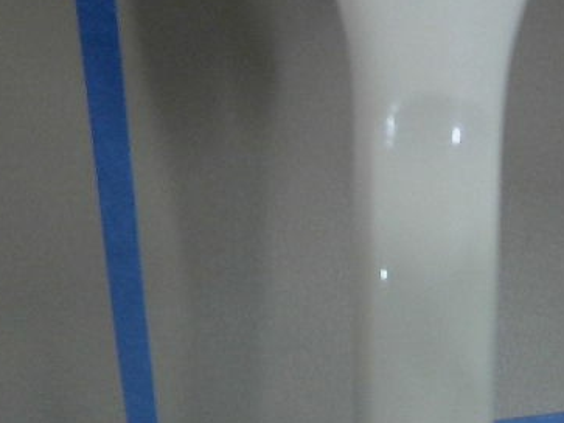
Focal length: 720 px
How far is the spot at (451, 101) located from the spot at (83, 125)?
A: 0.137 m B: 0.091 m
A
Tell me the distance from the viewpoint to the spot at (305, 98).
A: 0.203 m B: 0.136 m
A
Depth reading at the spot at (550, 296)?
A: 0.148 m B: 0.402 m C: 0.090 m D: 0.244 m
D
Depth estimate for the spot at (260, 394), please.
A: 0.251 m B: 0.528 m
A
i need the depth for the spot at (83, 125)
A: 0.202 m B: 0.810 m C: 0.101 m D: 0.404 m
A
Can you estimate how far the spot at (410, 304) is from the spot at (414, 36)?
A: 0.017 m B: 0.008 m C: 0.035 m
C
